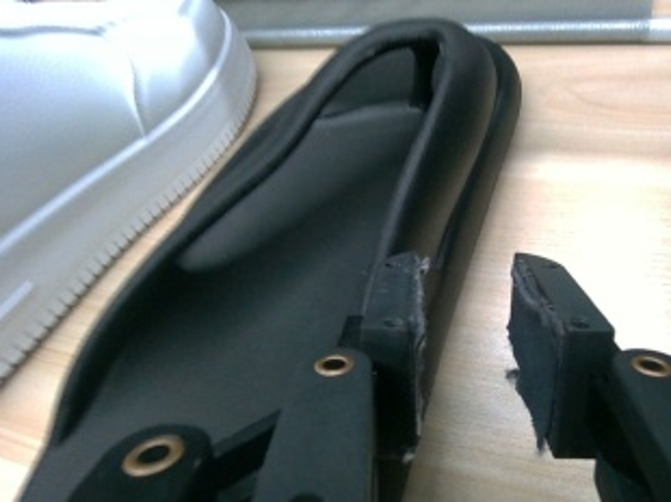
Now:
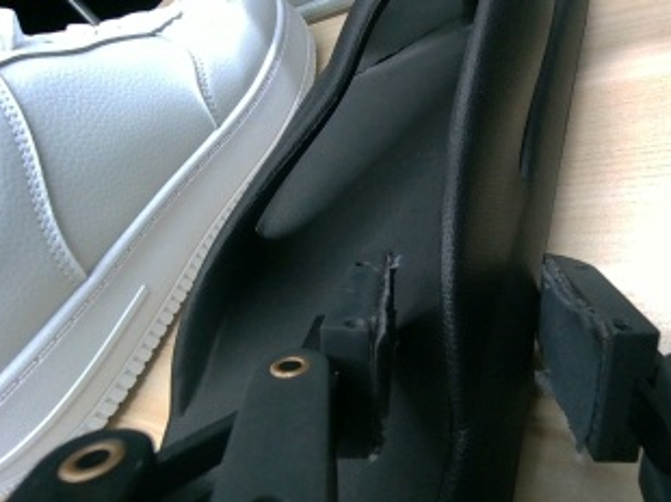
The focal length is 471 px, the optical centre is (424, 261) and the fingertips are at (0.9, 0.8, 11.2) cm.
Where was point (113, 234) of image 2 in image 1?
[8, 224]
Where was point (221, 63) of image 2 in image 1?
[161, 75]
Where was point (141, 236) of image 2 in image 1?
[38, 231]
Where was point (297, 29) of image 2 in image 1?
[241, 56]
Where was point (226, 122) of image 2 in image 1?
[155, 132]
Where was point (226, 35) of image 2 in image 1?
[170, 48]
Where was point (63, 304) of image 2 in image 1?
out of view
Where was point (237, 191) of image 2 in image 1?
[143, 207]
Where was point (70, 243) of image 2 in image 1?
out of view
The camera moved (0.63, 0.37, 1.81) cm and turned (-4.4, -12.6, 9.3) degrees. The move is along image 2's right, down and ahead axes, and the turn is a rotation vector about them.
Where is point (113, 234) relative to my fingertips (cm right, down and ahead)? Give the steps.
Match in image 1: (8, 224)
Lens distortion: small
Without the rotation = (8, 224) rotated by (4.4, 12.6, -9.3) degrees = (160, 246)
Shift in x = 160 − 113 = 47 px
Pixels from centre = 160 − 424 = -264 px
Depth = (focal length × move right − pixels from centre × move ahead) / shift = (471 × 0.63 − (-264) × 1.81) / 47 = (296.73 − (-477.84)) / 47 = 774.57 / 47 = 16.5 cm
Right of the camera = (x − centre x) × depth / focal length = (113 − 424) × 16.5 / 471 = -10.9 cm
Down from the camera = (y − centre y) × depth / focal length = (234 − 261) × 16.5 / 471 = -0.9 cm
From the fingertips = (right, down, depth) − fingertips = (-10.9, -0.9, 16.5) − (0.9, 0.8, 11.2) = (-11.8, -1.7, 5.3) cm
Would the fingertips close on that exact spot? no
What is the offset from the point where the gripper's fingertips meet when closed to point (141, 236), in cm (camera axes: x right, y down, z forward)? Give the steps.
Match in image 1: (38, 231)
Lens distortion: small
Without the rotation = (38, 231) rotated by (4.4, 12.6, -9.3) degrees = (183, 248)
Shift in x = 183 − 141 = 42 px
Pixels from centre = 183 − 424 = -241 px
Depth = (focal length × move right − pixels from centre × move ahead) / shift = (471 × 0.63 − (-241) × 1.81) / 42 = (296.73 − (-436.21)) / 42 = 732.94 / 42 = 17.5 cm
Right of the camera = (x − centre x) × depth / focal length = (141 − 424) × 17.5 / 471 = -10.5 cm
Down from the camera = (y − centre y) × depth / focal length = (236 − 261) × 17.5 / 471 = -0.9 cm
From the fingertips = (right, down, depth) − fingertips = (-10.5, -0.9, 17.5) − (0.9, 0.8, 11.2) = (-11.4, -1.7, 6.3) cm
Would the fingertips close on that exact spot? no
